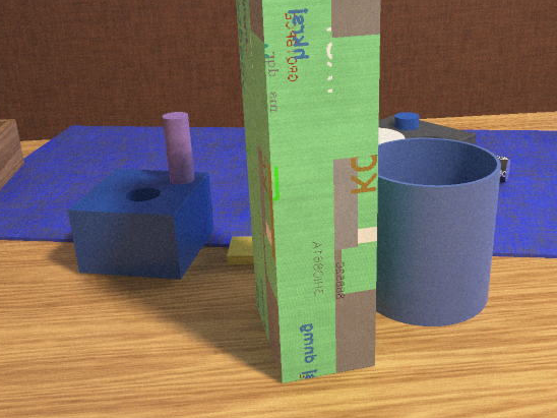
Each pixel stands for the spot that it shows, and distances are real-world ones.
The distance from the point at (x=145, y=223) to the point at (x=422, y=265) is 17 cm.
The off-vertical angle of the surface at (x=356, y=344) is 0°.
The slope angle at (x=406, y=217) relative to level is 90°.
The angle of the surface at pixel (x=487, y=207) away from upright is 1°.
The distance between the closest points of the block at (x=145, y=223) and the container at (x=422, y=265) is 11 cm.
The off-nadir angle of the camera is 65°.
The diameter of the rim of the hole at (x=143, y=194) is 2 cm.
